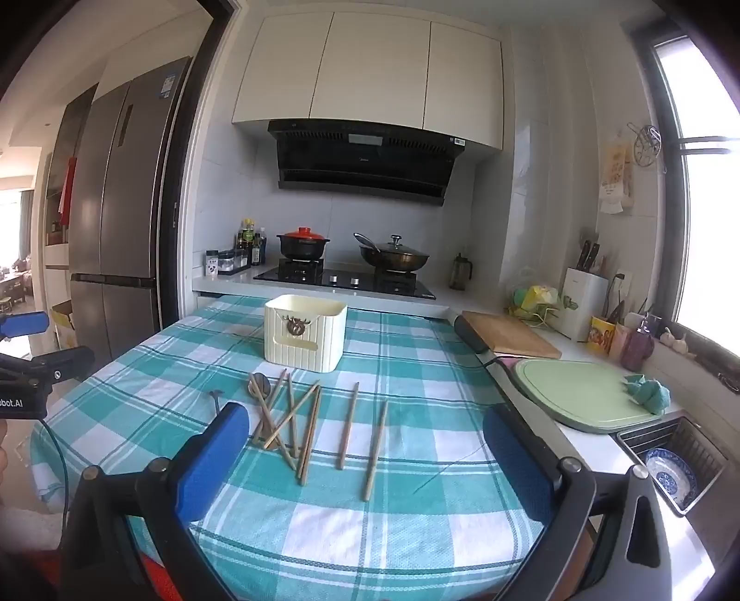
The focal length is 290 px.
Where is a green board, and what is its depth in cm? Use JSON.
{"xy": [584, 395], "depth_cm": 42.0}
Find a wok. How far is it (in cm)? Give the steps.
Pixel: (394, 257)
Edge pixels: (360, 249), (428, 256)
Span in pixels = √((428 − 360)² + (256 − 249)²) = 68 px
True span ≈ 29.8 cm
Distance from the camera = focal length × true span / span in pixels = 290 × 29.8 / 68 = 127.1 cm
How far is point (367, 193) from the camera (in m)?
1.38
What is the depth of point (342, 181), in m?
1.33
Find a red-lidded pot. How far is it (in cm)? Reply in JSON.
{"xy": [301, 245], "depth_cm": 120.7}
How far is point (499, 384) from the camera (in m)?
0.57
